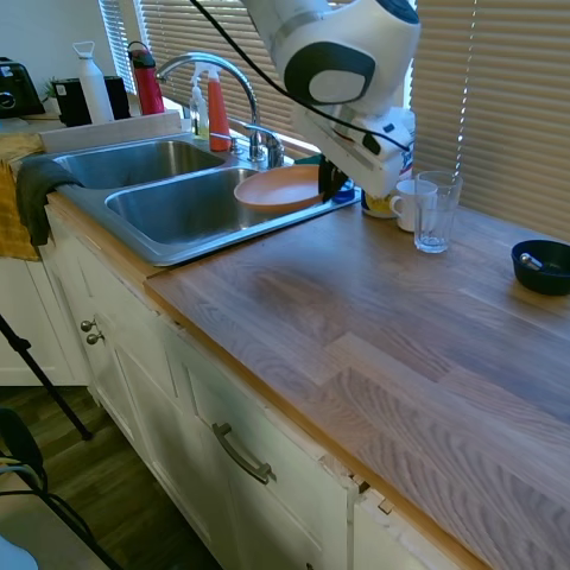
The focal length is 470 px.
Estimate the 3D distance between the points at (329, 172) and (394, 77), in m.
0.208
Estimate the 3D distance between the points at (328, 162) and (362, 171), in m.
0.077
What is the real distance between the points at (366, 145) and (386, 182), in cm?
6.3
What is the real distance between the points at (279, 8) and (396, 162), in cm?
24.4
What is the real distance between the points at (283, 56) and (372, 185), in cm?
22.9
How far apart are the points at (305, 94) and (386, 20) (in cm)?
12.1
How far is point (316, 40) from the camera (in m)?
0.509
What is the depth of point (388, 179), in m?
0.680
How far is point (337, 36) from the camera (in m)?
0.519
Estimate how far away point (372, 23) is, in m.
0.526
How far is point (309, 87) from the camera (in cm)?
53.7
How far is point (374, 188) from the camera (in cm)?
69.7
